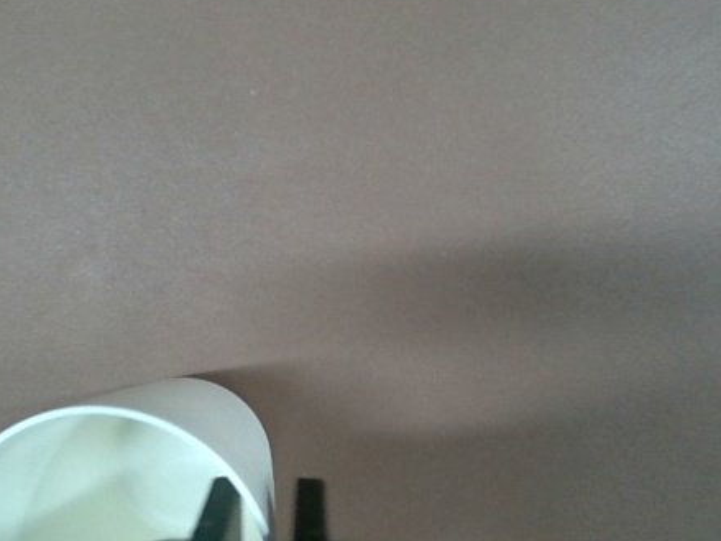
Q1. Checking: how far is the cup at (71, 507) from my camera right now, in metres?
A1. It's 0.18 metres away.

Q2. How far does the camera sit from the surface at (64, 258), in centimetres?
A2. It's roughly 21 centimetres from the lens.

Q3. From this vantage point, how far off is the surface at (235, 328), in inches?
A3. 8 inches.

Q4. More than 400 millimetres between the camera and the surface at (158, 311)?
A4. no

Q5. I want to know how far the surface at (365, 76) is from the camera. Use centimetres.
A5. Depth: 21 centimetres.

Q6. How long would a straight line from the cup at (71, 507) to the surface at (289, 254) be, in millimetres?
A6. Roughly 102 millimetres in a straight line.

